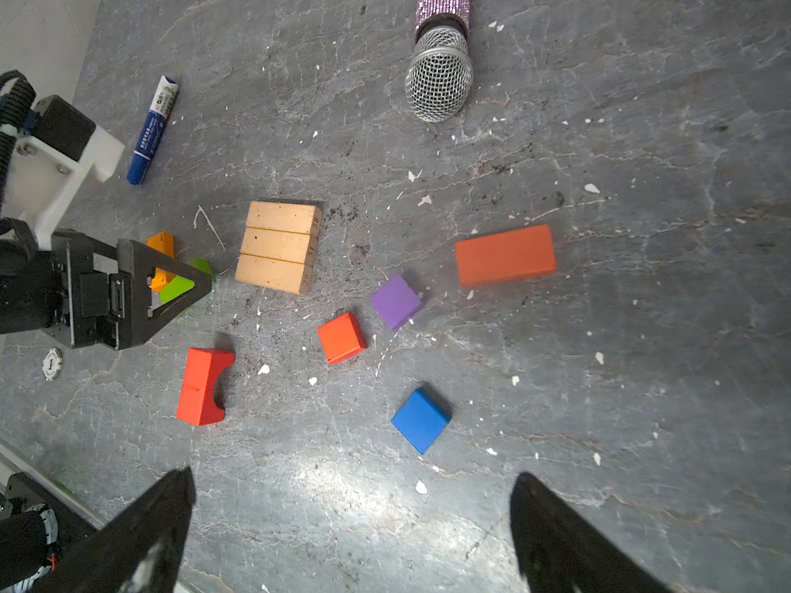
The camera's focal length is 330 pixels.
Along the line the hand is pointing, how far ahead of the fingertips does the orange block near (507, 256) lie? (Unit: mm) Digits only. 150
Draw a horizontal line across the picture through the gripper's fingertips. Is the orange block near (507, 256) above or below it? above
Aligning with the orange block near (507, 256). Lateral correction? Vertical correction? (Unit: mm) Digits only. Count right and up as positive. [+108, +9]
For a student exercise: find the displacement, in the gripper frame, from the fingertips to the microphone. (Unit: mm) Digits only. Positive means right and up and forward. [+65, +110, +211]
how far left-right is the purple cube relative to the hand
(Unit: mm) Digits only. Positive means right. +36
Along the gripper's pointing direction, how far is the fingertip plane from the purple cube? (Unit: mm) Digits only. 161
